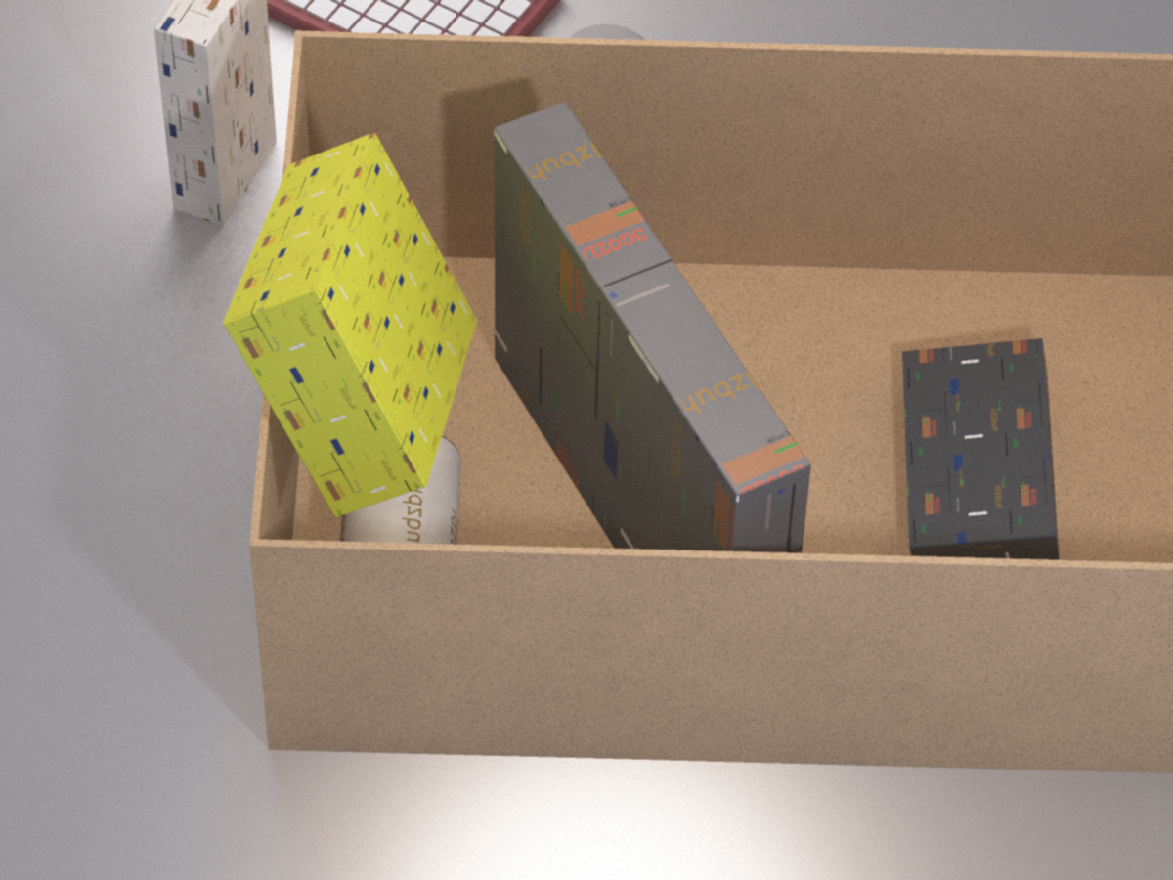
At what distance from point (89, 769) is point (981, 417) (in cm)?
61.4

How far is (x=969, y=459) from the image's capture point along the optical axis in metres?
2.478

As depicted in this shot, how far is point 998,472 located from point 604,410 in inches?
10.45

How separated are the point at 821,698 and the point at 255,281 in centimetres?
42.5

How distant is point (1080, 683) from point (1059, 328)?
0.361 meters

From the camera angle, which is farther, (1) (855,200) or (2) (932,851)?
(1) (855,200)

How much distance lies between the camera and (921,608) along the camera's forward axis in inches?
88.74

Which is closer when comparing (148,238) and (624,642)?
(624,642)

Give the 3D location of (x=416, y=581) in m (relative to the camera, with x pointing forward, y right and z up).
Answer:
(2.242, -0.098, -0.082)

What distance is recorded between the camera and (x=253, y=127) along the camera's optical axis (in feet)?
8.644

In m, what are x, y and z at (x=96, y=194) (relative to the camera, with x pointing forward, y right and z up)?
(2.659, -0.338, 0.169)

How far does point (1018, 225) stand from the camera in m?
2.588

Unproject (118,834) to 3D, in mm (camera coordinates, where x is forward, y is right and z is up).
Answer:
(2355, -285, -241)

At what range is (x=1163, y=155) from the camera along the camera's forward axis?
2528 millimetres

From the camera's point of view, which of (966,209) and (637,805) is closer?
(637,805)

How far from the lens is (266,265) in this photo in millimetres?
2264

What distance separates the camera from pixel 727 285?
2.616 m

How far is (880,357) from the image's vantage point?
8.470 feet

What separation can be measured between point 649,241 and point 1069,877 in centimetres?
46.3

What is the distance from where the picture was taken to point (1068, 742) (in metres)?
2.367

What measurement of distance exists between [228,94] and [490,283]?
0.218 meters
